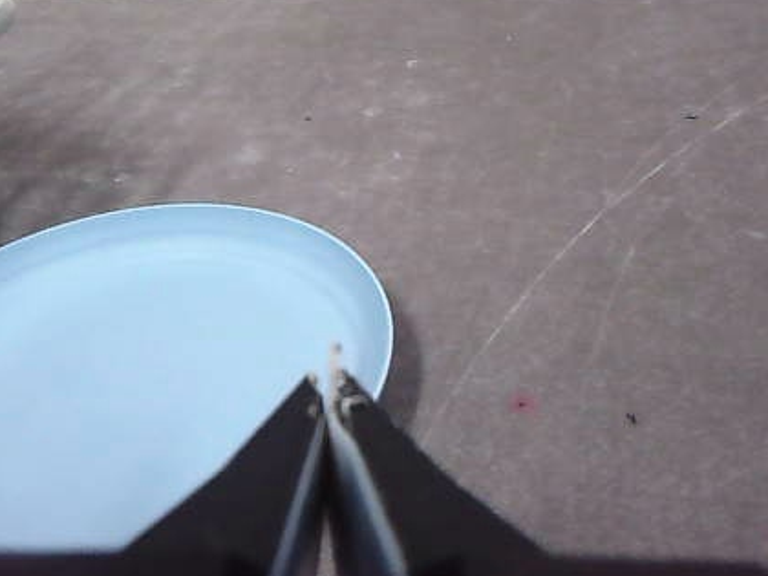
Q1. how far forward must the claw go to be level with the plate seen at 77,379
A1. Roughly 6.4 inches ahead of the tips.

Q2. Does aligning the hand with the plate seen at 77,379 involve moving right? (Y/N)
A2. N

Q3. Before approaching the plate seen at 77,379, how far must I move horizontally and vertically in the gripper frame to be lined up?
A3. It's 3.8 inches left and 3.8 inches down in the gripper's frame.

